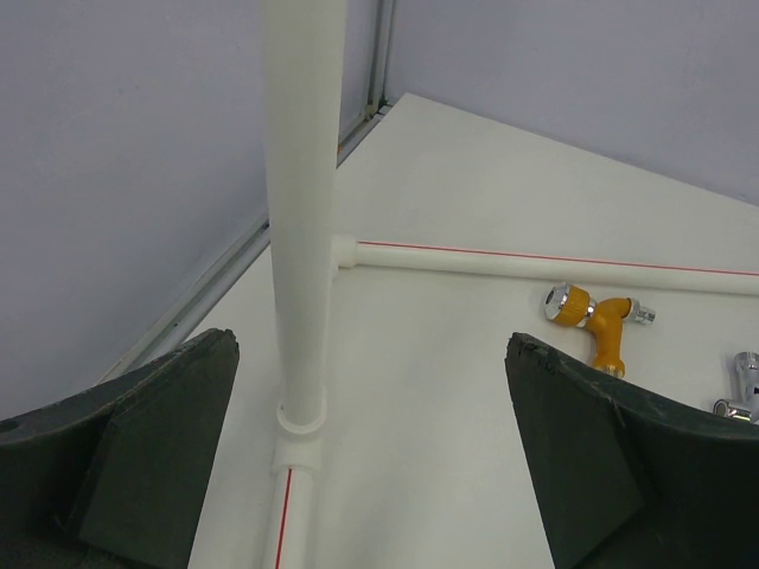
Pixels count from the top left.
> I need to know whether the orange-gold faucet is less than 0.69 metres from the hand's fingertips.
yes
